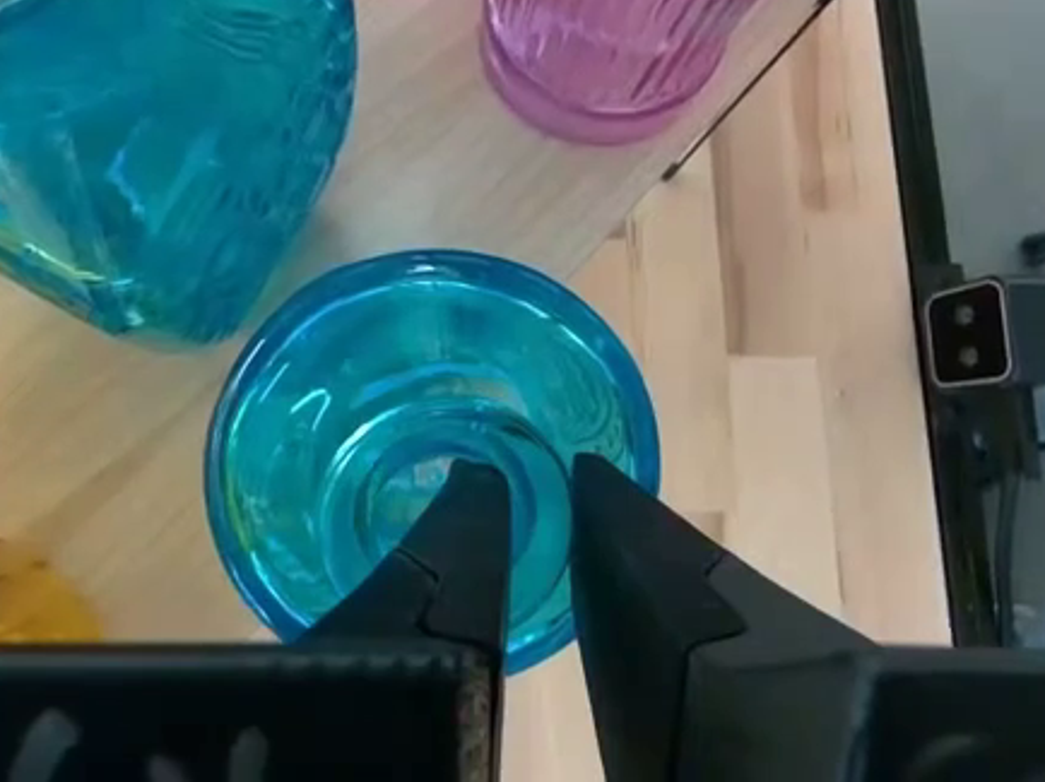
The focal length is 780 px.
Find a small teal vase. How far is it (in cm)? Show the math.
Pixel: (420, 436)
Endpoints: (212, 422), (658, 484)
Apparent size = sqrt((658 - 212)**2 + (484 - 422)**2) = 450 px
Real size ~ 6.7 cm
Depth = focal length * real size / apparent size = 780 * 6.7 / 450 = 11.6 cm
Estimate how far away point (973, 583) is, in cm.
35.3
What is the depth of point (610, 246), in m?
0.37
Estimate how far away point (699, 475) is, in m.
0.35
